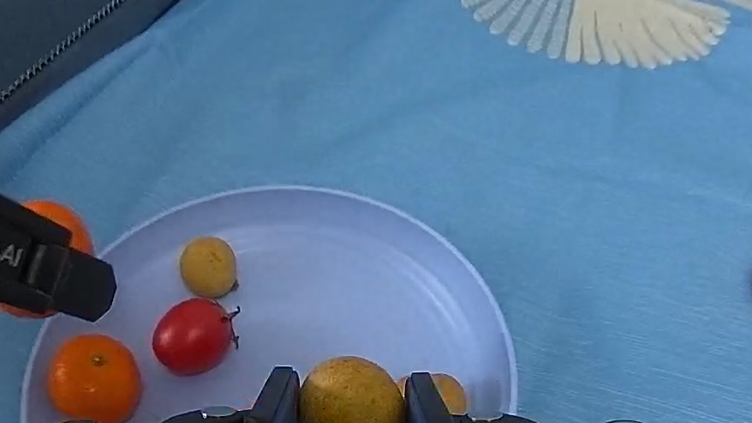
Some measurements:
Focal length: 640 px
I need to know whether the red tomato seen at column 188, row 335 is too wide for fingers that open to 7 cm. Is it?
A. Yes B. No
B
Suppose the red tomato seen at column 188, row 335 doesn't move. Would the yellow-brown round fruit seen at column 351, row 412 have to travel farther from the camera or closer to the camera to reach it?
A. farther B. closer
A
in the image, relative to the red tomato seen at column 188, row 335, is the yellow-brown round fruit seen at column 351, row 412 left or right?
A. right B. left
A
